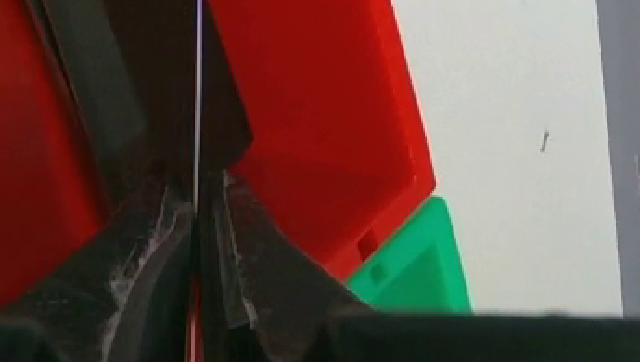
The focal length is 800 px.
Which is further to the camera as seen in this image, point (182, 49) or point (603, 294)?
point (603, 294)

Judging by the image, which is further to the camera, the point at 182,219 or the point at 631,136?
the point at 631,136

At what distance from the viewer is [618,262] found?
53.8 cm

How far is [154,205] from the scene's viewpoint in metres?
0.113

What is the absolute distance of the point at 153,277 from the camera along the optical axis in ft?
0.300

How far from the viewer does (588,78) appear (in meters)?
0.476

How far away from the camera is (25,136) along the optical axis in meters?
0.222

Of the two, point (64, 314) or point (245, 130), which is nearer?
point (64, 314)

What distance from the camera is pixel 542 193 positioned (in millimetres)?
455

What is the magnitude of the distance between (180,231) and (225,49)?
0.483 feet

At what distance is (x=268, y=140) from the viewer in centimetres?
26.2

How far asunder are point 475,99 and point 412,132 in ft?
0.576

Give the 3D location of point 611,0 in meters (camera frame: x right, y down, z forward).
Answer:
(0.169, -0.106, 0.485)

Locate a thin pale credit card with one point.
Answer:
(199, 65)

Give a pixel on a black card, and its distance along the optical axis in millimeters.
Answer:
[123, 36], 226 millimeters

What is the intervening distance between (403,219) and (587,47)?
28.1 centimetres

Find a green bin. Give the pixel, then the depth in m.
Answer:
(410, 268), 0.244 m

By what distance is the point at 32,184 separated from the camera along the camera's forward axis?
0.745 ft

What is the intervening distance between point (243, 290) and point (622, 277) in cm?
50.0

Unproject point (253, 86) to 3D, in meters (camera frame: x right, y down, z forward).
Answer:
(-0.021, -0.030, 0.253)
